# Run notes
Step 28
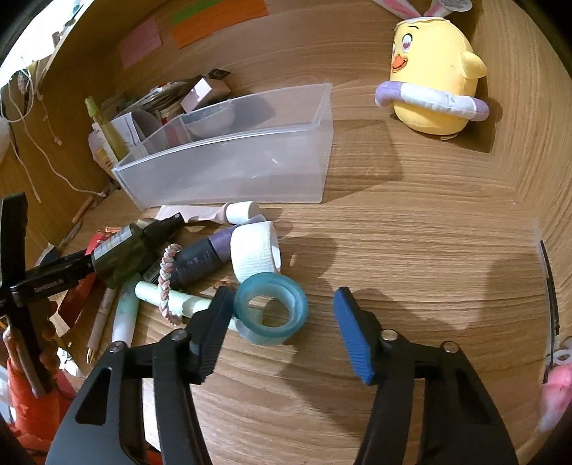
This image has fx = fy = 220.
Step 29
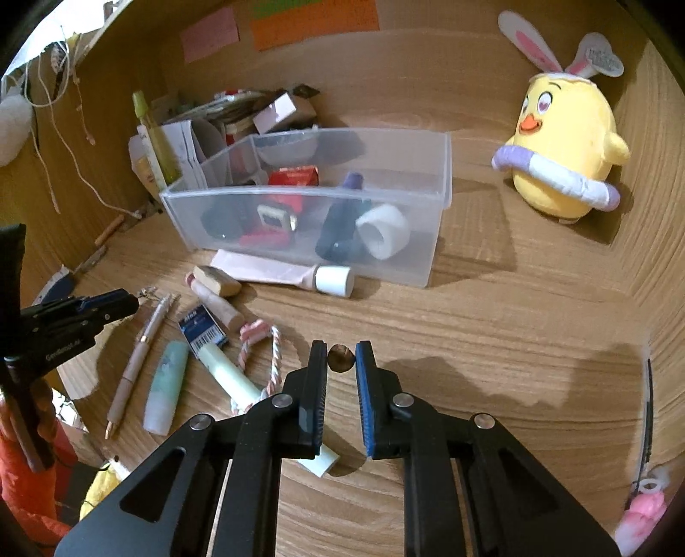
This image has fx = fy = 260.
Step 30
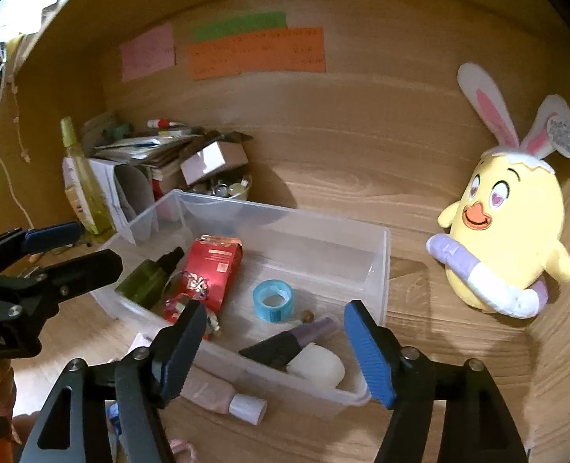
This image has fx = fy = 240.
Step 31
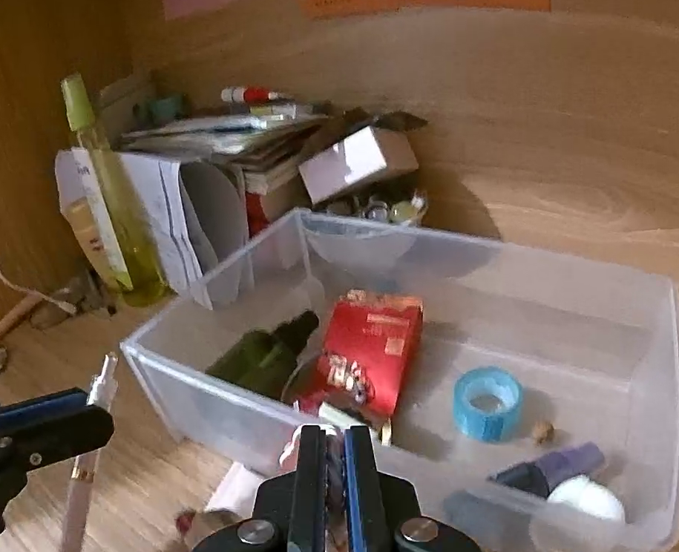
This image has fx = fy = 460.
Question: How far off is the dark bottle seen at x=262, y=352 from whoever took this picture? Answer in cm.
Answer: 26.8cm

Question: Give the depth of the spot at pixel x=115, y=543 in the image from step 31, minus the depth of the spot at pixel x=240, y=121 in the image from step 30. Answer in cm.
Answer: -14.0cm

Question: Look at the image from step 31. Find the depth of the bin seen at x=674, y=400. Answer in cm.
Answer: 14.4cm

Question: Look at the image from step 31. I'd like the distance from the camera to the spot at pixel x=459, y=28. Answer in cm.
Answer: 31.1cm

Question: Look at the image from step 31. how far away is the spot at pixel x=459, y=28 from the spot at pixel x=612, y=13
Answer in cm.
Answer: 12.0cm

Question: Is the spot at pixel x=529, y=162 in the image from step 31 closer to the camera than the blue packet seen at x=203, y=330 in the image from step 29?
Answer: no

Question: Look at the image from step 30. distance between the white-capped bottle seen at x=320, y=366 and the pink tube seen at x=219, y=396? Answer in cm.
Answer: 7.8cm

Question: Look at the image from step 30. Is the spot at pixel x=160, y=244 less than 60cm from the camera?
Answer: yes

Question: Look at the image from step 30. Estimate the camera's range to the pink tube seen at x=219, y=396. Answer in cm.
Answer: 14.5cm

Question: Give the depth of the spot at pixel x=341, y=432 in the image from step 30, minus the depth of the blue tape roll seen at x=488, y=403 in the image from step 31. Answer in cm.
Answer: -10.8cm

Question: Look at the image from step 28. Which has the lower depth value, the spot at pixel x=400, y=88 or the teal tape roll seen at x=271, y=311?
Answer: the teal tape roll seen at x=271, y=311

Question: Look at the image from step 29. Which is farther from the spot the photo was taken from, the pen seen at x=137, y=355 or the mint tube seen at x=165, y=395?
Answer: the pen

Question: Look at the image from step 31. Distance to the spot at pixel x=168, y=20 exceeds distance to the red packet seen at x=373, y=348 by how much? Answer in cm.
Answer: 16.2cm

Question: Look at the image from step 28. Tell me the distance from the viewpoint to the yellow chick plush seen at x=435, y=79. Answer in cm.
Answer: 14.8cm

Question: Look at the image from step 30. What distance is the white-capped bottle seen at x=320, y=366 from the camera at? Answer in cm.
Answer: 15.1cm

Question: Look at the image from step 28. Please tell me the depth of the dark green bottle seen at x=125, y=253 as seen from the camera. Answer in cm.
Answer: 14.7cm

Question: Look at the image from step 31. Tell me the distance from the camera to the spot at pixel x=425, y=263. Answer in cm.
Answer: 29.0cm

